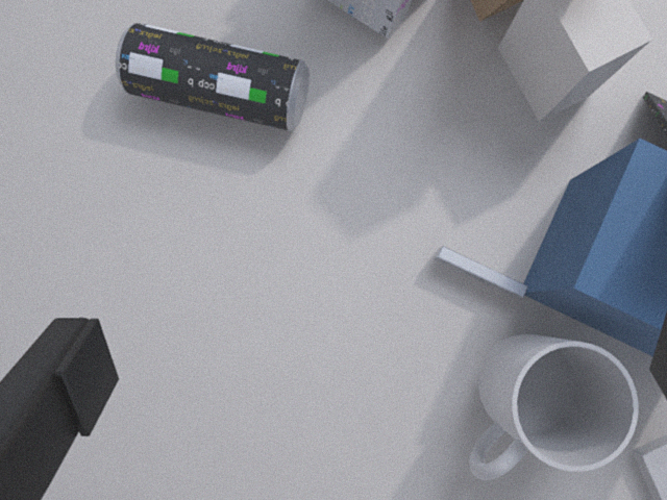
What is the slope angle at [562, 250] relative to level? About 90°.
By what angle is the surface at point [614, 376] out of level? About 90°.
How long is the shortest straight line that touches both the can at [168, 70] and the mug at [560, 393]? About 9.0 in.
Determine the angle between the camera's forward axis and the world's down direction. About 6°.
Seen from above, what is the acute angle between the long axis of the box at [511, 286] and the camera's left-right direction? About 26°.
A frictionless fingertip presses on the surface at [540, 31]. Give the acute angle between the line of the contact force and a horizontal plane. About 0°.
